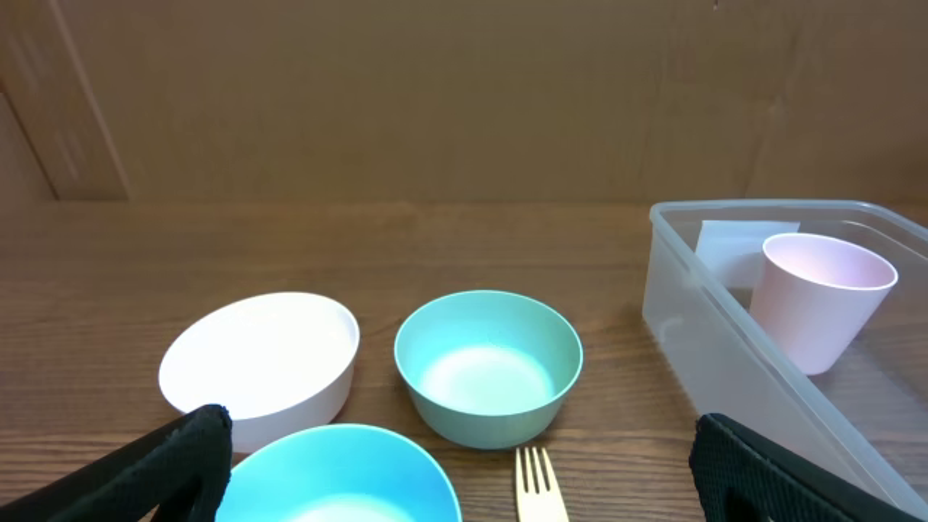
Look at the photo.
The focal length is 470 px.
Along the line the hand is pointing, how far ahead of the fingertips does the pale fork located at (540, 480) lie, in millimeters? 113 millimeters
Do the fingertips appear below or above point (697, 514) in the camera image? above
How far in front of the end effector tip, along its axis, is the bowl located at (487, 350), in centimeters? 21.9 centimeters
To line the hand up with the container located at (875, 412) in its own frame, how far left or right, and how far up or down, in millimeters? 277 millimeters right and 157 millimeters down
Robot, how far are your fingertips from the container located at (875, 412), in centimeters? 36.1 centimeters
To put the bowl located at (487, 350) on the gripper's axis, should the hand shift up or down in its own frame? down
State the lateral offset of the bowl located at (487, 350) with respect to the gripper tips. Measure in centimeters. 1.7 centimeters right
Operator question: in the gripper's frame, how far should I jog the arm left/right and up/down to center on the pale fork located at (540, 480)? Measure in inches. 1.7 inches right and 6.1 inches down
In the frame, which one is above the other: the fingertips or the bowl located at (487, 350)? the bowl located at (487, 350)
